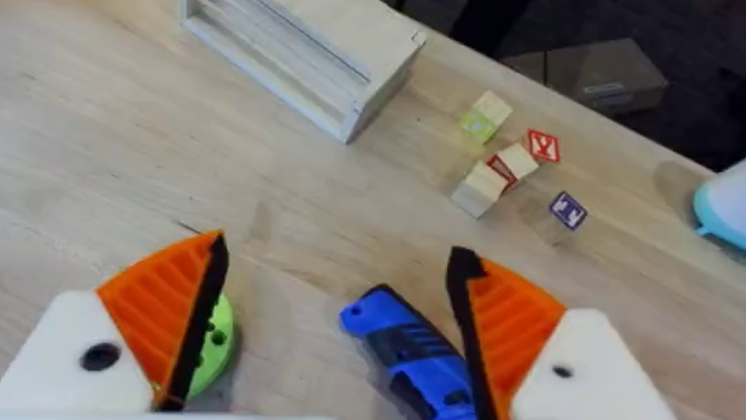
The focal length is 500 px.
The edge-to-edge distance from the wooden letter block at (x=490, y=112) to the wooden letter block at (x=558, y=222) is 6.7 centimetres.
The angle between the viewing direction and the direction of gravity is 34 deg.
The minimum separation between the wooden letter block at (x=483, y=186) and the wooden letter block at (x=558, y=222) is 3.8 centimetres.
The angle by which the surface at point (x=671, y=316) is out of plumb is 90 deg.
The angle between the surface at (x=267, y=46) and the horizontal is 61 deg.
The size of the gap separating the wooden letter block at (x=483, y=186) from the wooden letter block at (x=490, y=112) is 5.0 centimetres.
